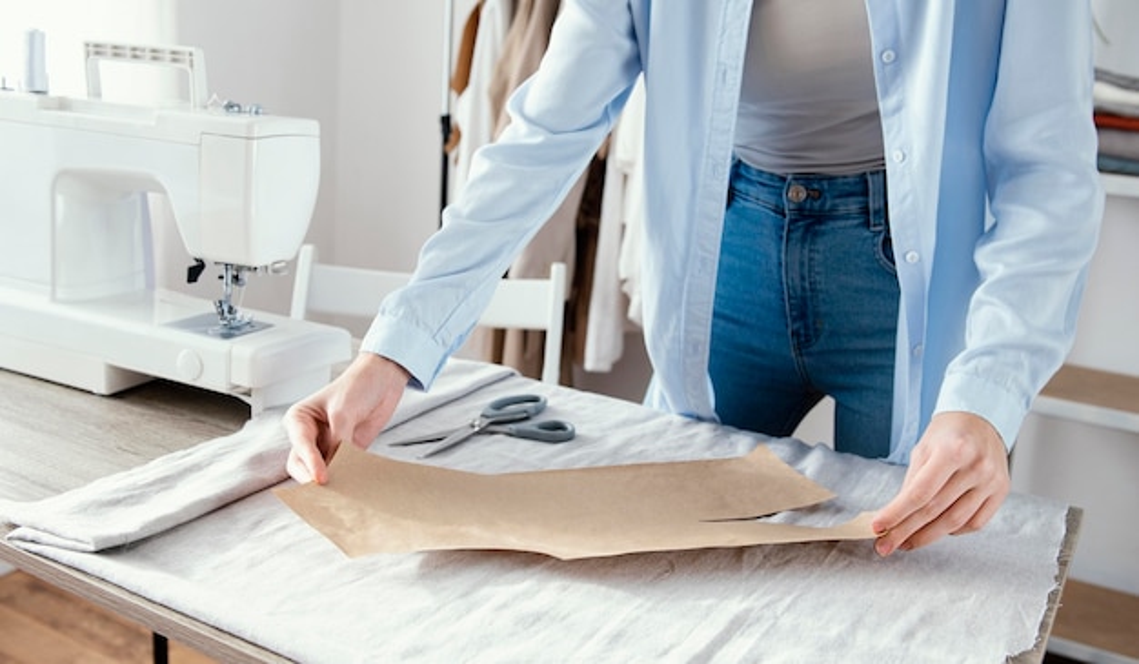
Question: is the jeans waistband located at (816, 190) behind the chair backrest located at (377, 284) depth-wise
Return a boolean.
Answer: false

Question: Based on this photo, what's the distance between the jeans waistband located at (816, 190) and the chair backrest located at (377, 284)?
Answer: They're about 95 centimetres apart.

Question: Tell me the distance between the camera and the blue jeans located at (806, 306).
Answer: 210 centimetres or so.

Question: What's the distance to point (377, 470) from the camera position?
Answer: Roughly 177 centimetres from the viewpoint.

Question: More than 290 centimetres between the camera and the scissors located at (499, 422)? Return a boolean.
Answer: false

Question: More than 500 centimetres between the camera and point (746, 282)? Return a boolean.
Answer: false

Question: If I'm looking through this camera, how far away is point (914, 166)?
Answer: I'd estimate 193 centimetres.

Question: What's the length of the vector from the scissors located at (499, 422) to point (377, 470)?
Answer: They're about 25 centimetres apart.

